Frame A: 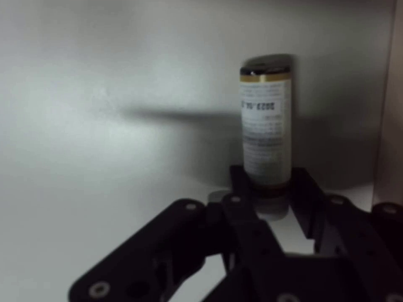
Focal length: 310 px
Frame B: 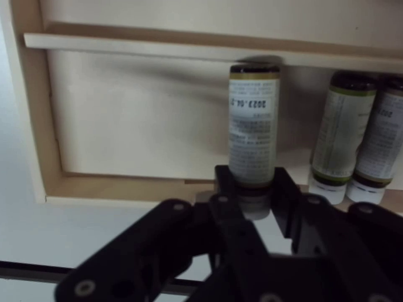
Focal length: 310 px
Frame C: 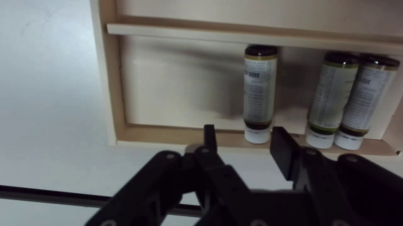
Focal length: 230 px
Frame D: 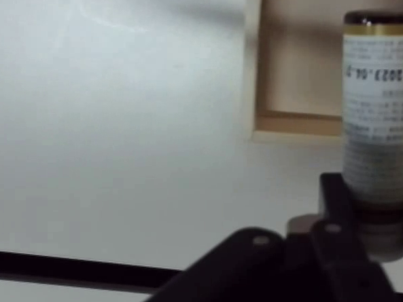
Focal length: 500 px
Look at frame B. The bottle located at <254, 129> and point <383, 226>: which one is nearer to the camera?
point <383, 226>

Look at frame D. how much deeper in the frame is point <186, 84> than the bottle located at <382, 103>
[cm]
11.6 cm

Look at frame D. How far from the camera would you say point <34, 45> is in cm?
25.8 cm

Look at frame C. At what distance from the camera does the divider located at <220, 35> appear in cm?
15.9 cm

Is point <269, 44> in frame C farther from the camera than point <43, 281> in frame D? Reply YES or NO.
NO

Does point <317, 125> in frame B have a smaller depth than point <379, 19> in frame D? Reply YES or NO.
NO

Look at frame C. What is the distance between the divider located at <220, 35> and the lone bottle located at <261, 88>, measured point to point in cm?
5.0 cm

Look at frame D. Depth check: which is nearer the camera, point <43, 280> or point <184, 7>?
point <184, 7>

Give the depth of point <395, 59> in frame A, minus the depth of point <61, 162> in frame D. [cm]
-13.3 cm

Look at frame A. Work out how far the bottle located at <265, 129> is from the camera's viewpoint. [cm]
14.4 cm

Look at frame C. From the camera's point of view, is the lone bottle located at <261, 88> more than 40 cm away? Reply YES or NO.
NO

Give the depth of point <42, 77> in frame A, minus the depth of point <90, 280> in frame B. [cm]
7.7 cm

